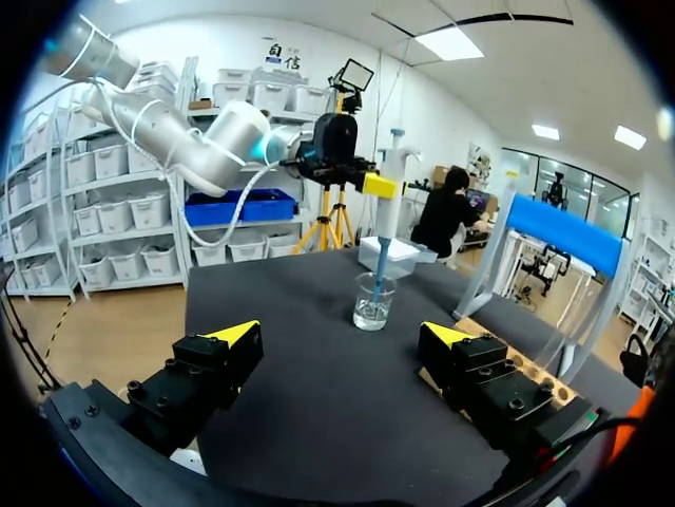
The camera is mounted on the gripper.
Does pixel (274, 424) fall at a range of less than 37 centimetres from the camera? yep
So how far away from us is pixel (526, 187) in this picture? Round it. Spell it out. three hundred ninety-nine centimetres
Which is the closer of the two, pixel (415, 124) or pixel (308, 249)? pixel (308, 249)
What depth would a depth sensor at the camera report for pixel (475, 111)? Round it. Spell it out. three hundred twenty-six centimetres
